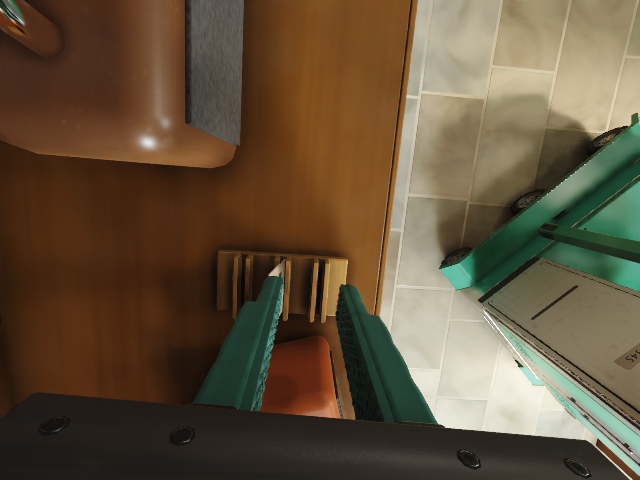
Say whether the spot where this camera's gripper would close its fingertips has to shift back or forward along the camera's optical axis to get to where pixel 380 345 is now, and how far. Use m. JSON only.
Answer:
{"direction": "back", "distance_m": 0.075}

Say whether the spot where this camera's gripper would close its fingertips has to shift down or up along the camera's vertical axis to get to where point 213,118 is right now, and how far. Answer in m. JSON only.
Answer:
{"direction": "up", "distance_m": 0.104}

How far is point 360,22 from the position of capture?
0.258 metres

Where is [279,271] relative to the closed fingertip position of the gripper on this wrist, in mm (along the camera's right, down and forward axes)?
(-27, -11, 60)

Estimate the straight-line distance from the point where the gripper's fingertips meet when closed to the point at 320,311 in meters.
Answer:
0.081

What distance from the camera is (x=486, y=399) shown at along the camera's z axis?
117.7 cm

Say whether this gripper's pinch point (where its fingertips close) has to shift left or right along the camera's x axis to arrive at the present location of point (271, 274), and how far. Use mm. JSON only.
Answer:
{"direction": "left", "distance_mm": 30}

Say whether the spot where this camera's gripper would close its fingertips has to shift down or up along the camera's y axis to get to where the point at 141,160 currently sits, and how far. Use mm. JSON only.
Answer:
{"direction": "up", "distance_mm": 73}

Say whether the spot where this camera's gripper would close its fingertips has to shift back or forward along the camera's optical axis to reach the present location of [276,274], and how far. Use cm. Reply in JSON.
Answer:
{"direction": "forward", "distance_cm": 5.1}

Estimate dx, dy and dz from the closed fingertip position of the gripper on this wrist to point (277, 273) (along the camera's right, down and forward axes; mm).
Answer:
(-28, -10, 54)

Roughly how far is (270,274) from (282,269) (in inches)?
1.44

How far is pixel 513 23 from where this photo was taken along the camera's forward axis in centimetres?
92.7

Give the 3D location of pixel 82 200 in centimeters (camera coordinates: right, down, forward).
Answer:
(-20.8, -3.5, 27.6)

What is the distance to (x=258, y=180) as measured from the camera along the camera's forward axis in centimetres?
28.0

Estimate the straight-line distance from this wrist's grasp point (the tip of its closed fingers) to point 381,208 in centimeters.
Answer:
12.5

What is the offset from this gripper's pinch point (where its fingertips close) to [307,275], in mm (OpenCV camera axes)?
(-5, -5, 84)

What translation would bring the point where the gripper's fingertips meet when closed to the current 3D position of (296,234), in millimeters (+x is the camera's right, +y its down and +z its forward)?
(-15, -43, 86)

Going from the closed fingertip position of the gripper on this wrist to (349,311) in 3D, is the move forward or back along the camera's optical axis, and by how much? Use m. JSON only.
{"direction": "back", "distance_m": 0.043}
